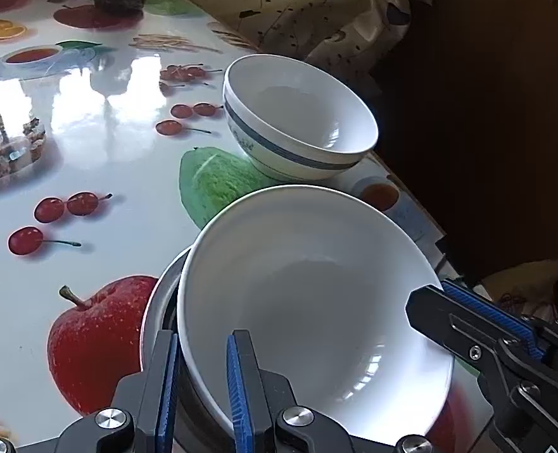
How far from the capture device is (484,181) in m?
0.88

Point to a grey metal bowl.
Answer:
[161, 300]

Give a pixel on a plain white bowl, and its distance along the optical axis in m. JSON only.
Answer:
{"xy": [313, 307], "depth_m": 0.163}

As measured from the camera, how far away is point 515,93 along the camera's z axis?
2.515ft

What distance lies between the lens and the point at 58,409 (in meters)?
0.14

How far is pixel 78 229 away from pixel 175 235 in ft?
0.19

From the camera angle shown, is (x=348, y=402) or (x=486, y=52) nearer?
(x=348, y=402)

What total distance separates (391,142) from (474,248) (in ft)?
1.17

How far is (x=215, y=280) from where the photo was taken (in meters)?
0.14

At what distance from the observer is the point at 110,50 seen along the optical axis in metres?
0.33

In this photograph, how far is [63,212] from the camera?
20.2 cm

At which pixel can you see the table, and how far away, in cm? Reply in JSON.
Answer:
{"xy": [25, 111], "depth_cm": 24.0}

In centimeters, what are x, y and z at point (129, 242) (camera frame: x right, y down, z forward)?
(-8.4, 0.9, 20.7)

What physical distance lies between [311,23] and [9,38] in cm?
47.2

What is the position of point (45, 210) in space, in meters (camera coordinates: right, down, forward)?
(-0.135, -0.011, 0.198)

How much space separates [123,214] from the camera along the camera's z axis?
218mm

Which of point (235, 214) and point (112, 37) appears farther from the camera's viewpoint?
point (112, 37)

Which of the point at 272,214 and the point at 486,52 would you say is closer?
the point at 272,214

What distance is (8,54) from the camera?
279 mm

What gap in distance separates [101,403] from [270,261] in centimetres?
10.0
